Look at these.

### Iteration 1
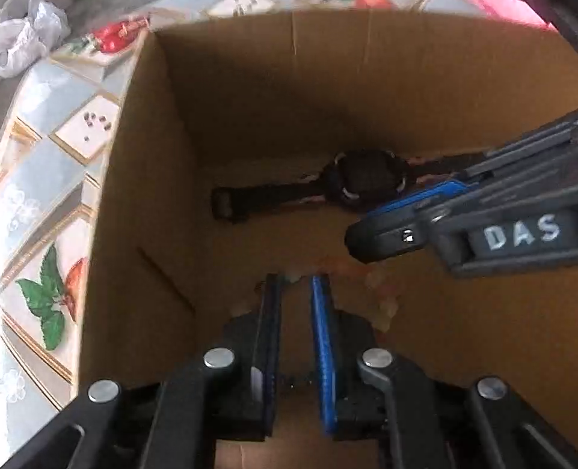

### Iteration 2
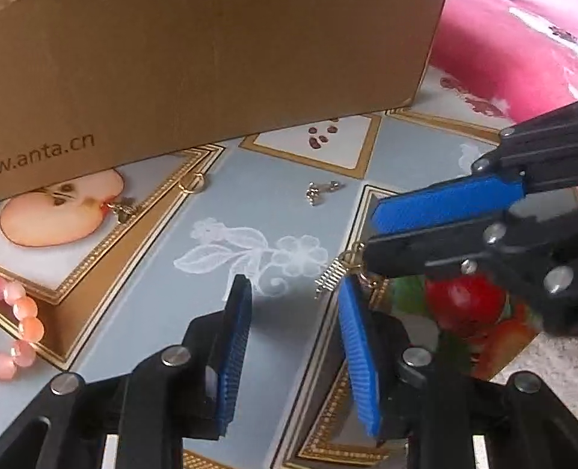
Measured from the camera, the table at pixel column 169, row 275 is 142 mm away.
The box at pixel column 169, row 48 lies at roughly 142 mm from the camera.
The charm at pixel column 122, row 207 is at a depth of 162 mm.
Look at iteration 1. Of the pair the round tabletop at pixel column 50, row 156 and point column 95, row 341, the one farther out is the round tabletop at pixel column 50, row 156.
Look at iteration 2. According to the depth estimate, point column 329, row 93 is 202 mm from the camera.
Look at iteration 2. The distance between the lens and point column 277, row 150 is 197 mm.
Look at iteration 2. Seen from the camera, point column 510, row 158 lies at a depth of 127 mm.
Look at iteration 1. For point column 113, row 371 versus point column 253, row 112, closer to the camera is point column 113, row 371.
